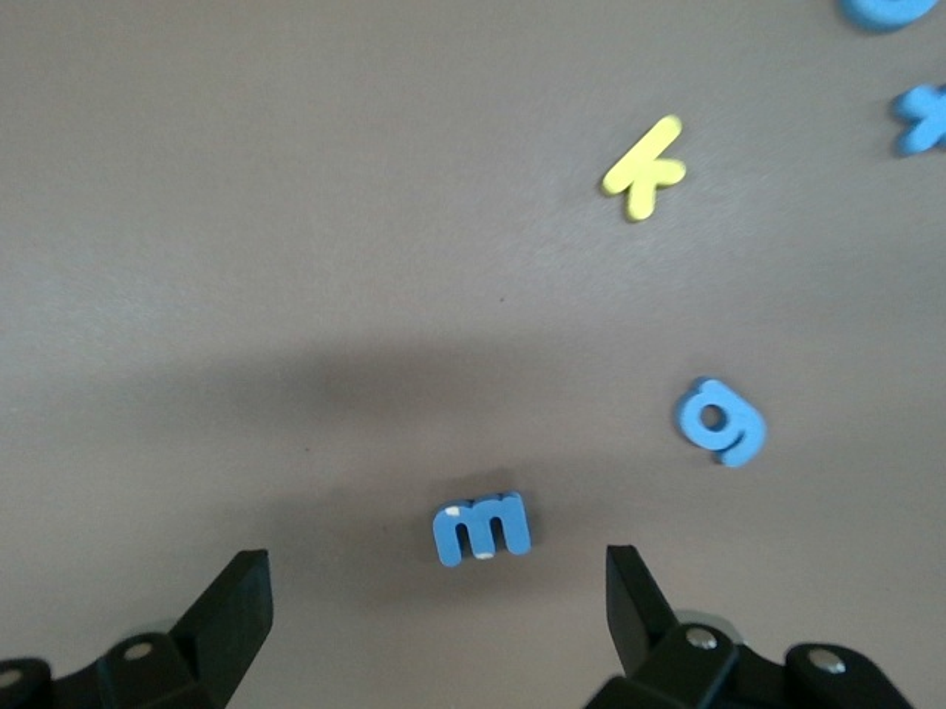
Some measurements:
Input: What is the up/down distance the TCP must travel in the tool frame to align with the small blue foam letter @ (736, 436) (centimetres)? Use signs: + is up.
Output: 2.4
Input: In order to align with the small blue foam letter @ (736, 436), should the arm translate left or right?
Output: right
Input: Tell me how much farther the gripper must advance to line up with the small blue foam letter @ (736, 436). I need it in centimetres.
Output: 5.3
